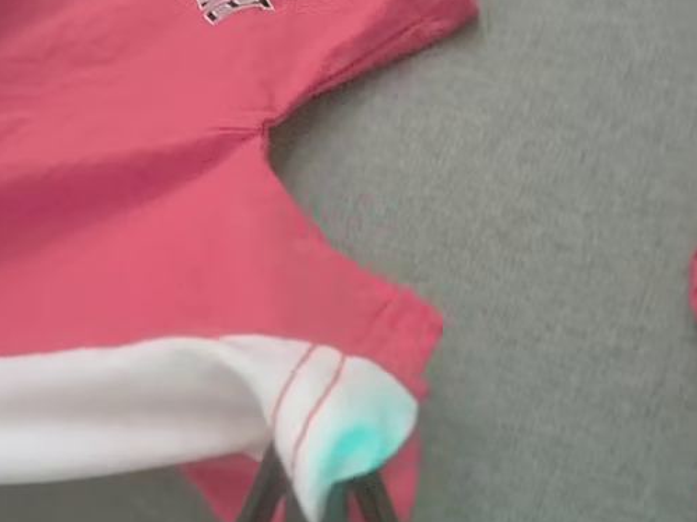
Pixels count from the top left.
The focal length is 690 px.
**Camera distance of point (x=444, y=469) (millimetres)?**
218 millimetres

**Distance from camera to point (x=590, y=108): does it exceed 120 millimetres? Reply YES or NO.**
YES

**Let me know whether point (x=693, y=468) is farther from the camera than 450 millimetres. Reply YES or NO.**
NO

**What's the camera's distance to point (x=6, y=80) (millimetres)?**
292 millimetres

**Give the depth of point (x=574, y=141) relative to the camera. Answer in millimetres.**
261 millimetres

